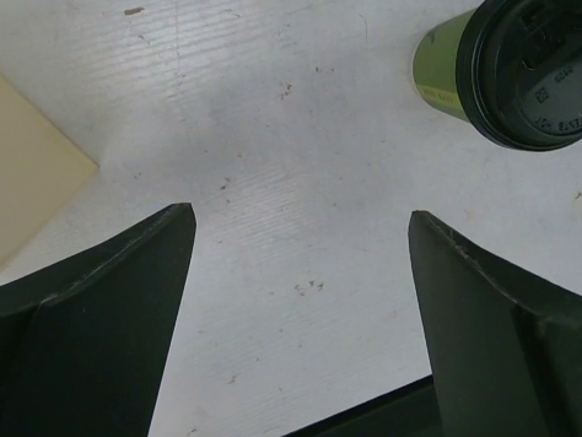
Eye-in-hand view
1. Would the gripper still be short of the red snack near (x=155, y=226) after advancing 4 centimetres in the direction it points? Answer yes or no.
not in the image
2. Point to the cup.
(x=531, y=65)
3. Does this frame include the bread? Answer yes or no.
no
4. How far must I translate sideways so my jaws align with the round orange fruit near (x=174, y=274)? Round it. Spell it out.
not in view
